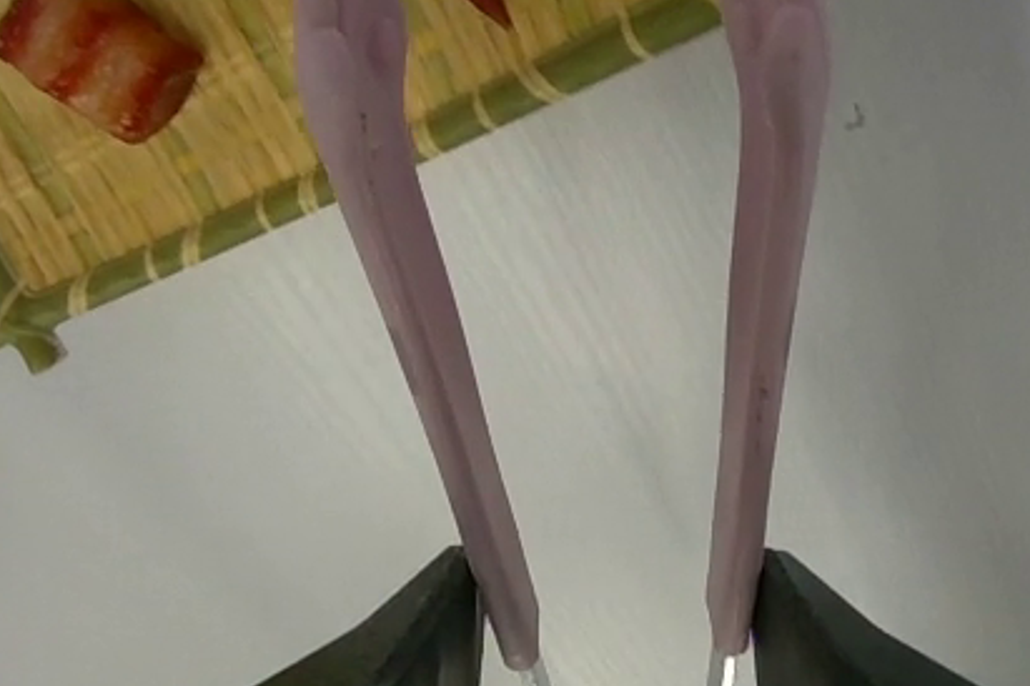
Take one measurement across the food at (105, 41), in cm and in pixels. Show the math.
Actual span ≈ 2.6 cm
Edges: (63, 105), (132, 1)
Span in pixels = √((132 - 63)² + (105 - 1)²) = 125 px
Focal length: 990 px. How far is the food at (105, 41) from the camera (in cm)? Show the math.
Distance from the camera = focal length · actual span / span in pixels = 990 · 2.6 / 125 = 20.6 cm
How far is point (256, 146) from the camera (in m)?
0.222
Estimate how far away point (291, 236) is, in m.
0.243
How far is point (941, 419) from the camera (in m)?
0.241
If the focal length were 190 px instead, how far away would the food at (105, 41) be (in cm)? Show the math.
Distance from the camera = focal length · actual span / span in pixels = 190 · 2.6 / 125 = 4.0 cm
